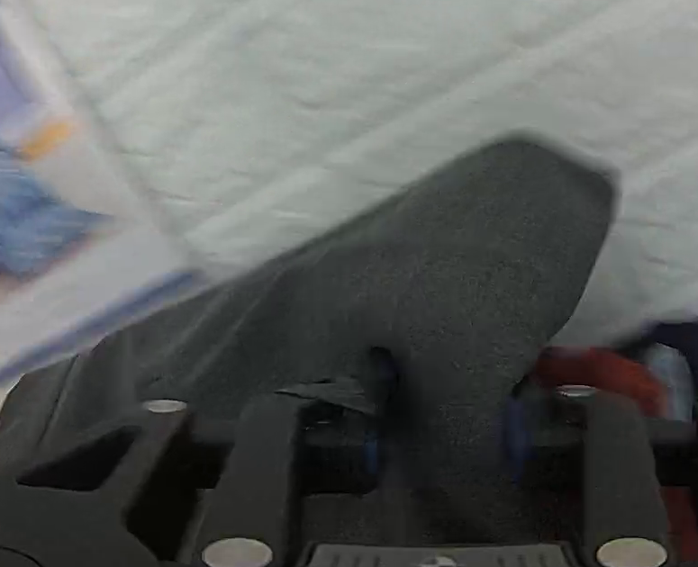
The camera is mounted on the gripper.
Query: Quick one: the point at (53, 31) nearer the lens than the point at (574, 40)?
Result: no
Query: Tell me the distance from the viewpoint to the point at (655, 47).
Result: 25 cm
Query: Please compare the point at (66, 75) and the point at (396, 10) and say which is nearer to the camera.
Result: the point at (396, 10)
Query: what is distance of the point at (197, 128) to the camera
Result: 30 cm
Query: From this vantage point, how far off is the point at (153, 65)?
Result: 30 cm
